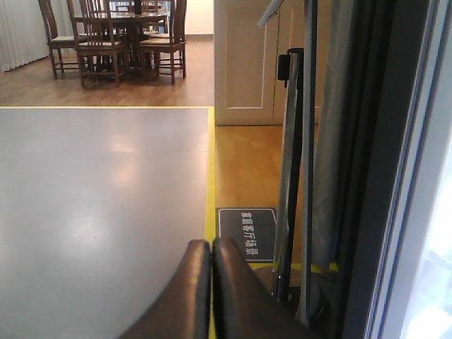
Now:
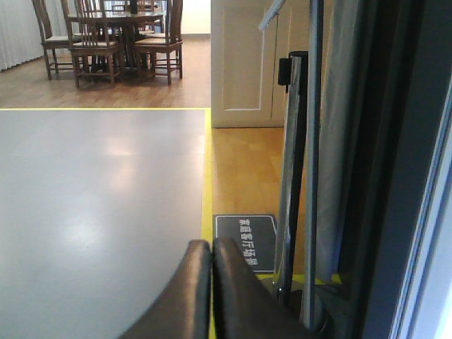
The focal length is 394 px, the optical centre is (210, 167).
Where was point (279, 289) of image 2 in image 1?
[279, 277]
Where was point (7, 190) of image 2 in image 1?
[17, 184]
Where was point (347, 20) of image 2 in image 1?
[343, 19]
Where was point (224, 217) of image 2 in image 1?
[227, 210]
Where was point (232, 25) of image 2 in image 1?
[235, 25]
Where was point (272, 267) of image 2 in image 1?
[272, 256]
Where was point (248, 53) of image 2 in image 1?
[251, 53]
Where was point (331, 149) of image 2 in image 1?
[329, 142]
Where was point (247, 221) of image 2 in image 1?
[249, 214]
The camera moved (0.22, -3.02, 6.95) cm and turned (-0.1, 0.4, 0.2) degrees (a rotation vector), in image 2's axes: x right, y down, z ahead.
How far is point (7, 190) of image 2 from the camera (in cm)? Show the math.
Same point in image 1: (17, 184)
Lens distortion: small
Without the rotation = (17, 184) rotated by (0.1, -0.4, -0.2) degrees = (14, 184)
Disparity in x = 14 − 7 = 7 px, too small to triangulate
Depth by eye ≈ 225.6 cm
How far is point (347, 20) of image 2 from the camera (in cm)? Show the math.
Same point in image 1: (343, 19)
Lens distortion: small
Without the rotation = (343, 19) rotated by (0.1, -0.4, -0.2) degrees = (340, 18)
Disparity in x = 340 − 347 = -7 px, too small to triangulate
Depth by eye ≈ 112.9 cm
